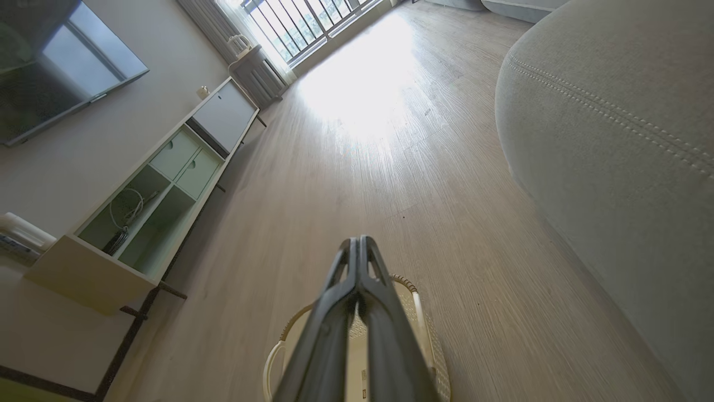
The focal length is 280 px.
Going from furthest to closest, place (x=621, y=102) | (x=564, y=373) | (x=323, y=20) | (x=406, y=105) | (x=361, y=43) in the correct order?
(x=323, y=20) → (x=361, y=43) → (x=406, y=105) → (x=564, y=373) → (x=621, y=102)

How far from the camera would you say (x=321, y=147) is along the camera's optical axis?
1465mm

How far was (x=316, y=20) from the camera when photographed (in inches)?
123.25

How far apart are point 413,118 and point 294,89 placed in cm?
226.2

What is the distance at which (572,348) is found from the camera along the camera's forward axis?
1.309 ft

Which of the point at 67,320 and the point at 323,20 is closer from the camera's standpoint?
the point at 67,320

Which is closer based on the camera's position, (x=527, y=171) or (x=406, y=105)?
(x=527, y=171)

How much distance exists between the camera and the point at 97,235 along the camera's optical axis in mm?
1209

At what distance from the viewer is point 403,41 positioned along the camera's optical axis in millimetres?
1881

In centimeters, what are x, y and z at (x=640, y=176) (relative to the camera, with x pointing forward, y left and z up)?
(21.8, -23.3, 2.1)

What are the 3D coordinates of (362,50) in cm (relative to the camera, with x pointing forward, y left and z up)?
(239.1, -5.6, 131.3)

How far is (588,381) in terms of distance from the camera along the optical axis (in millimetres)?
366

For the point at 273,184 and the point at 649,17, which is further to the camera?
the point at 273,184

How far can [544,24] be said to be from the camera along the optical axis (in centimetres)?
34.5

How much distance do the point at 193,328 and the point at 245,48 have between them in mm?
2680

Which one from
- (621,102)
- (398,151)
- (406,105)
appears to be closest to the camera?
(621,102)

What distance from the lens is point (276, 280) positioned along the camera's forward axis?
0.925 meters

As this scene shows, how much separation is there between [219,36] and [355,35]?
1.462 metres

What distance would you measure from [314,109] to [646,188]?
1990mm

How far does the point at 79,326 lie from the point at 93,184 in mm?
681

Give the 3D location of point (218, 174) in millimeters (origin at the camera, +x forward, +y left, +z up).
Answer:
(1708, 851, 165)

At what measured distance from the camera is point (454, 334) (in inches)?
19.86

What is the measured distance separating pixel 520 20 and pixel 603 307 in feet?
3.953
